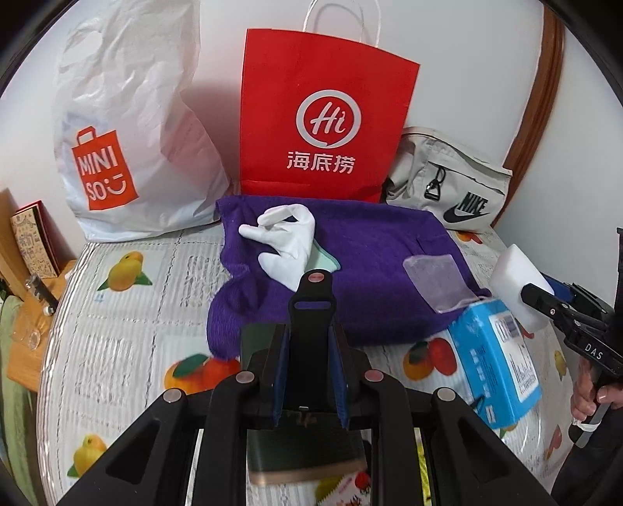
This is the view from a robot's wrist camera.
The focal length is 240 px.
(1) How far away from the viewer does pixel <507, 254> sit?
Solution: 17.1 centimetres.
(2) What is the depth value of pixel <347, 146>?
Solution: 29.6 centimetres.
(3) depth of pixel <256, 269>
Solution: 27.0 centimetres.
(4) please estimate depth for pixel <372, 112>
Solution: 25.9 centimetres.
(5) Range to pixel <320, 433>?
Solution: 12.9 centimetres.
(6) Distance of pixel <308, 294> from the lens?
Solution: 13.8 centimetres.
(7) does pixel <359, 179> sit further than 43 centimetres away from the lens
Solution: No.
